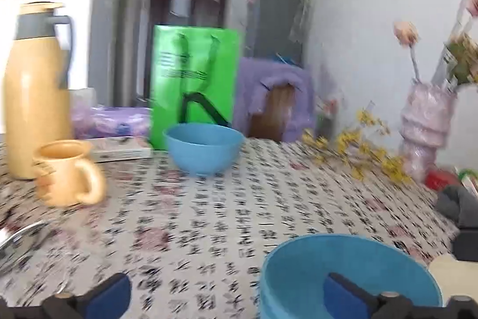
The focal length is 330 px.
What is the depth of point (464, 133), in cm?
92.2
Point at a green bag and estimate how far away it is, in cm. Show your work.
Location: (193, 71)
Edges: (151, 87), (235, 90)
Apparent size = sqrt((235 - 151)^2 + (90 - 87)^2) = 84 px
Physical size: about 17.1 cm
Distance = focal length * physical size / apparent size = 330 * 17.1 / 84 = 67.2 cm
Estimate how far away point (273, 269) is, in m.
0.266
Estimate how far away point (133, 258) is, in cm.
36.5
